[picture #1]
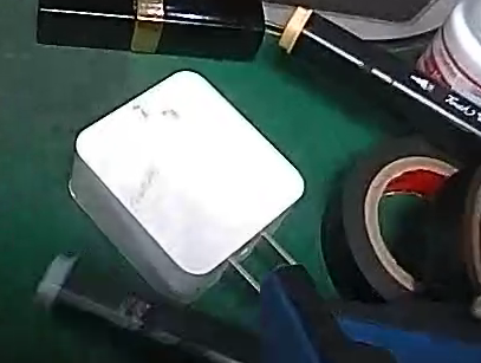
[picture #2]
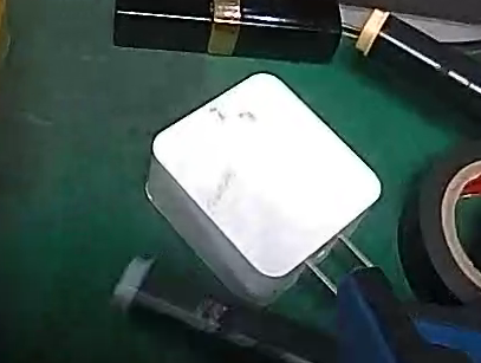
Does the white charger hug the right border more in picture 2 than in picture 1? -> yes
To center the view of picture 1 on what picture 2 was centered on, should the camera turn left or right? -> left
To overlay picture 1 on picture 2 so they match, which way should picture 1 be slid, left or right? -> right
